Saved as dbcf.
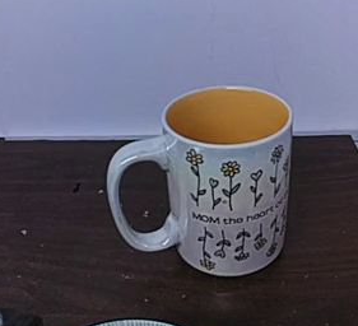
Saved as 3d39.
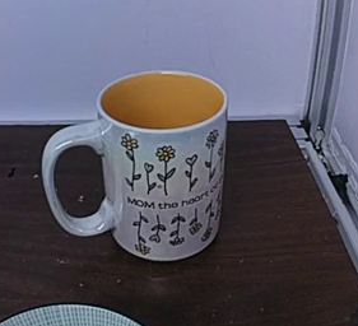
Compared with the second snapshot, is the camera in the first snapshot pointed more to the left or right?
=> left
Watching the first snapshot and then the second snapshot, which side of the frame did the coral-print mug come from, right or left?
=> right
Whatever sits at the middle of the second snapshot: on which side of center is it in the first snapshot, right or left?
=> right
